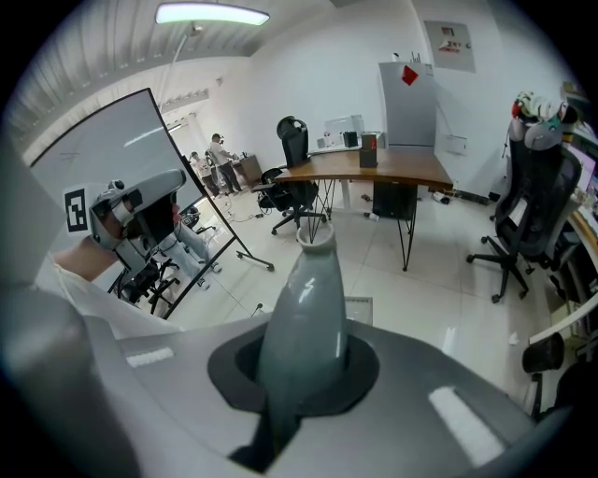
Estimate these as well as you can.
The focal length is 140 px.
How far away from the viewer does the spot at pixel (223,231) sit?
219 centimetres
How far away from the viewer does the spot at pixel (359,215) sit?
158 centimetres
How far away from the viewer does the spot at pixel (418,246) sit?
106 centimetres
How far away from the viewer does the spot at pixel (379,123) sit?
143 centimetres
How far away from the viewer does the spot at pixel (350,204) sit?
180 centimetres
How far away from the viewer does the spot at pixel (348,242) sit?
133 centimetres
